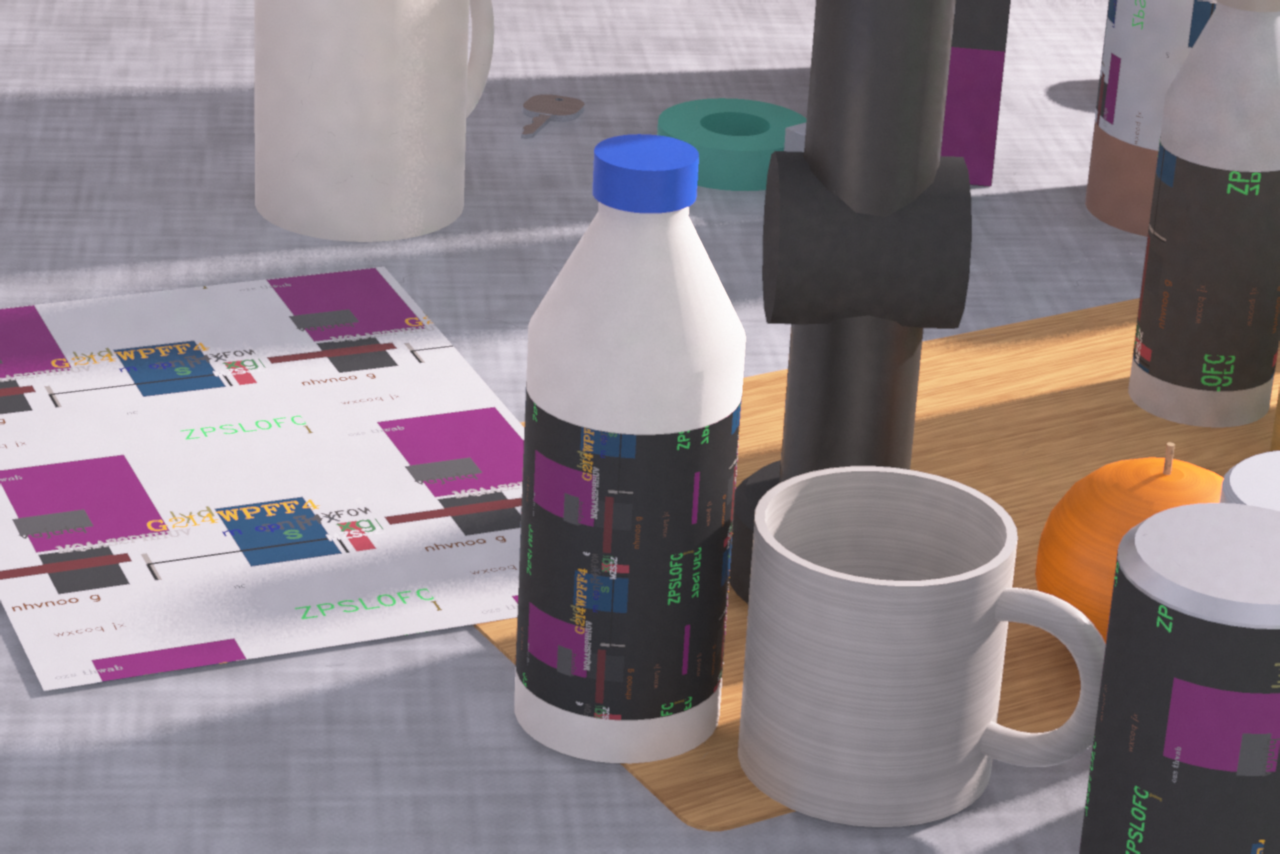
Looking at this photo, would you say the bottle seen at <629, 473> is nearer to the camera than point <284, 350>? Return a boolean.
true
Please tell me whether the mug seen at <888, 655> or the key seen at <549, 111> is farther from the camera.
the key
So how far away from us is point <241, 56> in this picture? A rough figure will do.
about 5 ft
